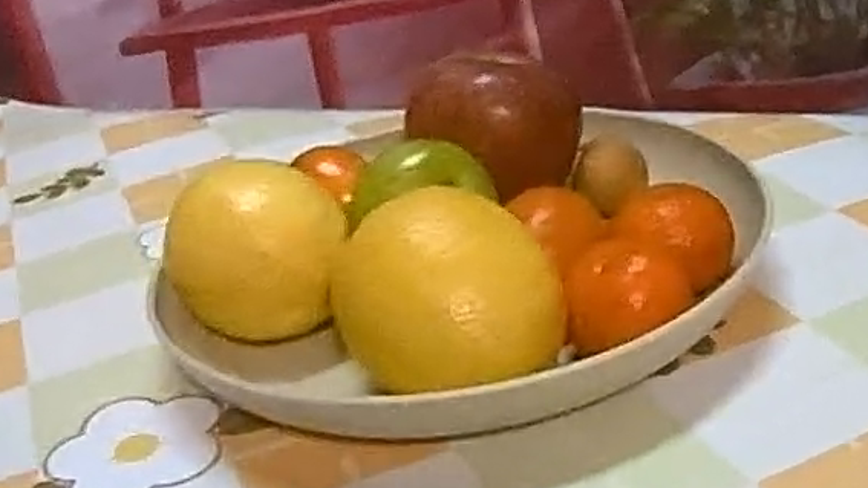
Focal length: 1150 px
Does the yellow lemon seen at (447, 297) span more than 10 centimetres in width? Answer yes or no. No.
Keeping the beige plate seen at (311, 401) where it is, which way must the yellow lemon seen at (447, 297) be moved to reach it, right or left? Left.
Relative to the photo, should the yellow lemon seen at (447, 297) be pushed down or up so it arrives at the red apple seen at (507, 110)? Up.
To put the beige plate seen at (311, 401) where the red apple seen at (507, 110) is, should it go right or left in the photo? Right.
Using the red apple seen at (507, 110) as the anchor, which vertical direction in the image is the beige plate seen at (311, 401)? Answer up or down. Down.
